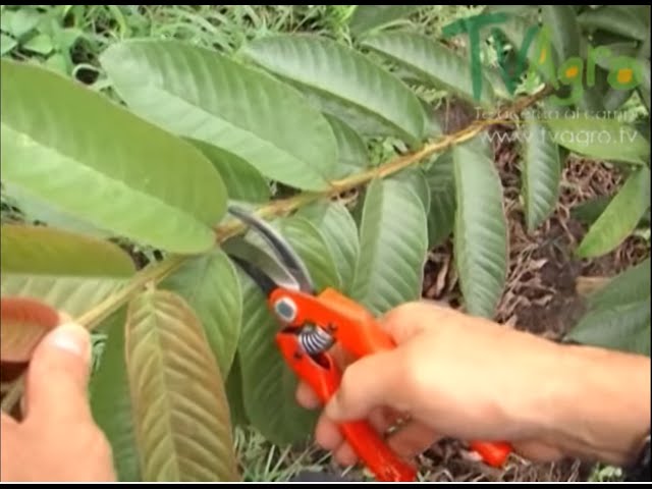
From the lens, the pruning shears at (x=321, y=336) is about 103.7 centimetres away.
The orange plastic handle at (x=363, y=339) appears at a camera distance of 101.9 centimetres.
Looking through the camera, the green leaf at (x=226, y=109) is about 104.9 centimetres away.
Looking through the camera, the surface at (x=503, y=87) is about 115.8 centimetres away.
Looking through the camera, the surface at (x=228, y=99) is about 104.9 centimetres away.
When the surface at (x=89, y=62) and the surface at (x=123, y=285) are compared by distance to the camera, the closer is the surface at (x=123, y=285).
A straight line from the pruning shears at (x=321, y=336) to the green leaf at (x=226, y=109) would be 14.9 centimetres long.
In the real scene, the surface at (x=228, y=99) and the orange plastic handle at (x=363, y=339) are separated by 16.7 centimetres, point to point.
